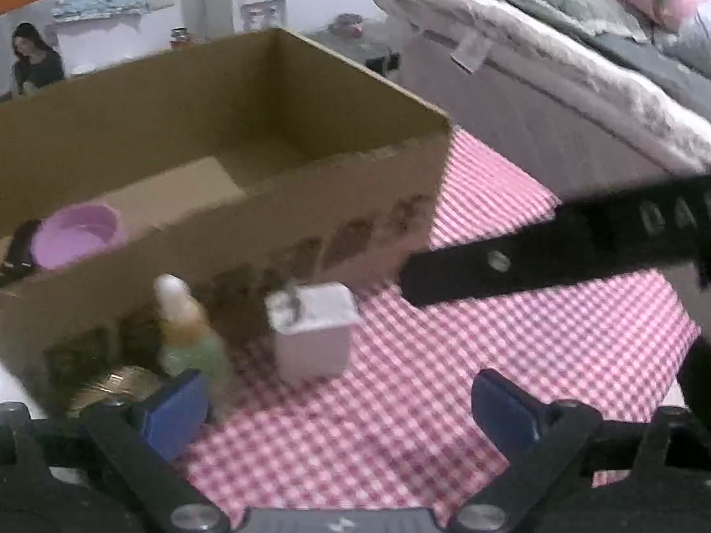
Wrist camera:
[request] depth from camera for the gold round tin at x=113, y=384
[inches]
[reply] About 8.5 in from the camera.
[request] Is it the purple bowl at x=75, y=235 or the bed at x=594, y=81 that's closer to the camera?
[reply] The purple bowl is closest.
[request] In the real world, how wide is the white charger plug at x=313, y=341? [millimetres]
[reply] Probably around 44 mm.
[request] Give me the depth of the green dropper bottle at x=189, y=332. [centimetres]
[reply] It's about 20.7 cm away.
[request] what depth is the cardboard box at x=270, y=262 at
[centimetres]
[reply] It's 25.3 cm away.
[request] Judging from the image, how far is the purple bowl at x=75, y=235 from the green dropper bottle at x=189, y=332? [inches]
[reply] It's about 8.1 in.
